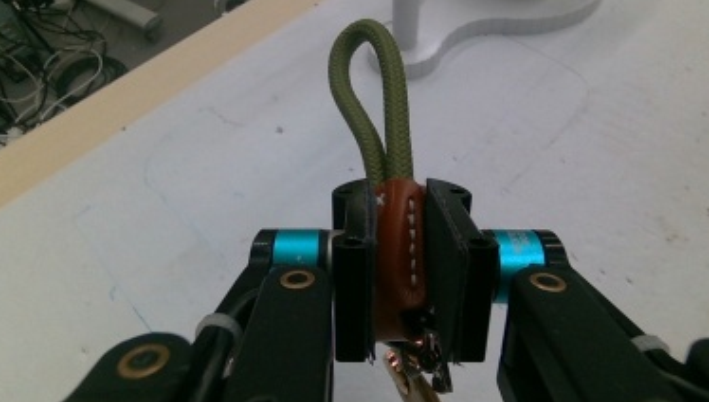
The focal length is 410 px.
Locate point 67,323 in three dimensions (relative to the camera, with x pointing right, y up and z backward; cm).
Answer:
(-16.7, -7.1, -24.0)

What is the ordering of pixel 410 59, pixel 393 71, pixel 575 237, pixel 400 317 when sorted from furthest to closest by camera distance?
1. pixel 410 59
2. pixel 575 237
3. pixel 393 71
4. pixel 400 317

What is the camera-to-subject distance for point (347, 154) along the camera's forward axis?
286 millimetres

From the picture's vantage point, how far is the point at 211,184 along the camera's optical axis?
0.925ft

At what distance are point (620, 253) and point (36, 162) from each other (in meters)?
0.425

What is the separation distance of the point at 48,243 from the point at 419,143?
0.837 feet

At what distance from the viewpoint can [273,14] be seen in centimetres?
40.5

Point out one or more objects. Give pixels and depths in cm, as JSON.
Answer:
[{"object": "keychain", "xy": [397, 243], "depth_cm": 9.6}]

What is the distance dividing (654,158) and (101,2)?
66.67 inches

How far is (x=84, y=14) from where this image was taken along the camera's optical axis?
1474 mm

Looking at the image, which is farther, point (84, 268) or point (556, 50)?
point (556, 50)

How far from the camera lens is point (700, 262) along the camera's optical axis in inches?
9.04

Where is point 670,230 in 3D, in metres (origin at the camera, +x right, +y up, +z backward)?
(0.187, -0.017, -0.241)

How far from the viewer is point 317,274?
0.074 meters

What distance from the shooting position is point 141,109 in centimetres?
35.2

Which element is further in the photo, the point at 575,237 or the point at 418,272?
the point at 575,237

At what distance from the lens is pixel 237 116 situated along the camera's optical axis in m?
0.312

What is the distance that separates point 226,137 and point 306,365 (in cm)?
27.3
